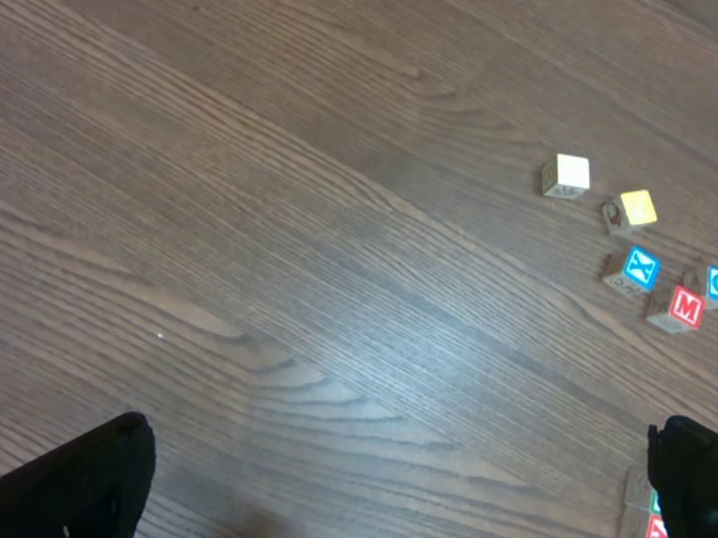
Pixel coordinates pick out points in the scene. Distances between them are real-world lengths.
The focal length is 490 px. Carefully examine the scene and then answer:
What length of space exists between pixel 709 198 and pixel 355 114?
14.33 inches

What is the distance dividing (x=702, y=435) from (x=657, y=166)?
47.0 centimetres

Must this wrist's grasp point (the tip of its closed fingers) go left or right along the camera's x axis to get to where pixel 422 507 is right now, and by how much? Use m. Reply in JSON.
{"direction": "right", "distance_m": 0.041}

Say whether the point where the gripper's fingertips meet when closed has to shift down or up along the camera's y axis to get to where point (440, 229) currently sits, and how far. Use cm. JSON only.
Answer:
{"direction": "up", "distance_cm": 6.8}

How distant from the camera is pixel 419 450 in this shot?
14.61 inches

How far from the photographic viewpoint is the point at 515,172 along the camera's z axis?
0.44m

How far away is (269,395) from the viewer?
36.8 centimetres

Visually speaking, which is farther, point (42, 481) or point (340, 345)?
point (340, 345)

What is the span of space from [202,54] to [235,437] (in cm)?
31.5

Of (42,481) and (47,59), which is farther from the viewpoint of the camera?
(47,59)

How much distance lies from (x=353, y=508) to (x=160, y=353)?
0.18 m

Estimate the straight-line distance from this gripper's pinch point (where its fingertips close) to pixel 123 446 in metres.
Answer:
0.05

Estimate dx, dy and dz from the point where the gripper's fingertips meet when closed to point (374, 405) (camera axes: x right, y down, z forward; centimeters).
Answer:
(0.5, 7.2, 28.0)

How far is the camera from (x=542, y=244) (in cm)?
42.4

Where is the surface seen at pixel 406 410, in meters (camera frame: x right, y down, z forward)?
(0.037, 0.110, 0.377)

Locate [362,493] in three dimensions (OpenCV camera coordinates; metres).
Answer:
(0.003, 0.167, 0.359)

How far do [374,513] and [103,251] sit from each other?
0.918 ft

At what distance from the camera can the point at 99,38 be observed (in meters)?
0.42

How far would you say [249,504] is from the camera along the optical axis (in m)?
0.35

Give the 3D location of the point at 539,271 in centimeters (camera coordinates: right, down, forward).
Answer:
(16.0, 0.2, 41.8)

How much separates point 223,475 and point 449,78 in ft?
1.27

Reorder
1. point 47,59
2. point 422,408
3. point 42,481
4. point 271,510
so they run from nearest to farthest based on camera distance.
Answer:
point 42,481
point 271,510
point 422,408
point 47,59

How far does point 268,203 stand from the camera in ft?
1.32

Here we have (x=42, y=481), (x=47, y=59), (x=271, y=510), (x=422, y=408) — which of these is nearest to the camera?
(x=42, y=481)

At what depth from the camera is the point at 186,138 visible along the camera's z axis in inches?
15.97

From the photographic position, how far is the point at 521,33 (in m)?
0.47

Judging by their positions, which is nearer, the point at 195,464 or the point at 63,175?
the point at 195,464
